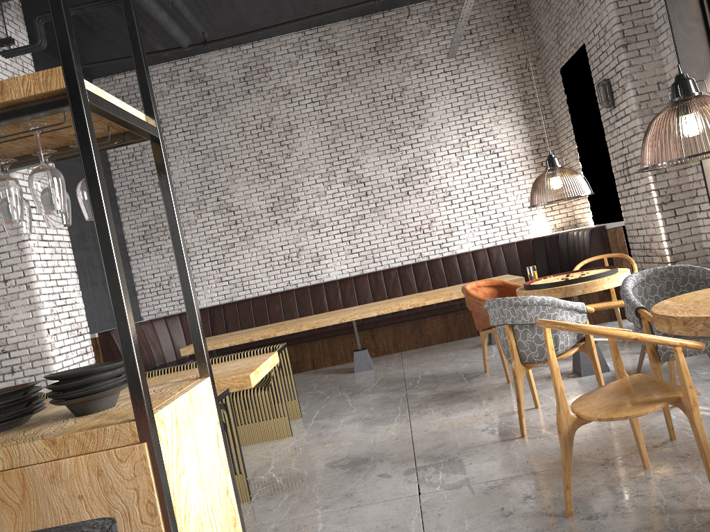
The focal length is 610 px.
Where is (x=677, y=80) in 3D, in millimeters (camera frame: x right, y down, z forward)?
(1491, -802, 2841)

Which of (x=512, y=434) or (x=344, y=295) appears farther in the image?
(x=344, y=295)

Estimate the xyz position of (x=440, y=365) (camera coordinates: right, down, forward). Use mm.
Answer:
(961, 1258, 6899)

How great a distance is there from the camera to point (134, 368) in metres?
1.67

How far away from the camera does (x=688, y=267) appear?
3.78m

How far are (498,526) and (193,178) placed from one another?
781 centimetres

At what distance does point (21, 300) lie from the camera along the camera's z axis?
237 inches

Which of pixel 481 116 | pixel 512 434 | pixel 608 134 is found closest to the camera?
pixel 512 434

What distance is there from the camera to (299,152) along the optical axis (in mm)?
9461

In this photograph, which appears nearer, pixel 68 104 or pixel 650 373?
pixel 68 104

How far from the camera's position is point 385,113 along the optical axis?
9390 mm

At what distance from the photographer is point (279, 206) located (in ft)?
31.1

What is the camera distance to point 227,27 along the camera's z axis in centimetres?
877

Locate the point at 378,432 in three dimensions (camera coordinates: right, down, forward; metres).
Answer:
(0.18, 1.40, 4.79)

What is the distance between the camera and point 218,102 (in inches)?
375

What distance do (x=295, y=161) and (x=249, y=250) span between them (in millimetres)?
1546

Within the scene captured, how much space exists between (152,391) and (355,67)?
8.02 metres

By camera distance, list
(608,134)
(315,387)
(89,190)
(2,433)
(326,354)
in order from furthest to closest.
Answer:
(326,354) → (315,387) → (608,134) → (2,433) → (89,190)

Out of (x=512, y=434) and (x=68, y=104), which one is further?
(x=512, y=434)

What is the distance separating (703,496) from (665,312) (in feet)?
2.68

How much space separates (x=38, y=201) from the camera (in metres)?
1.83

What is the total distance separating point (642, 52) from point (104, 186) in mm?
5466

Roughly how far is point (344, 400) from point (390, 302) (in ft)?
5.77
